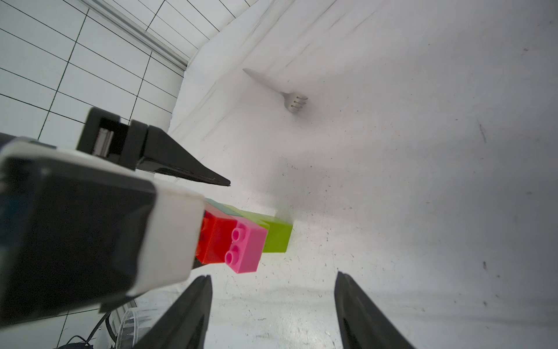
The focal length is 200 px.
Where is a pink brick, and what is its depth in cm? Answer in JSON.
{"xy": [243, 256], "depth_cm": 14.4}
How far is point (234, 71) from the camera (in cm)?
43.1
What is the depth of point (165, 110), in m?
0.706
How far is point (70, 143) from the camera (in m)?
0.534
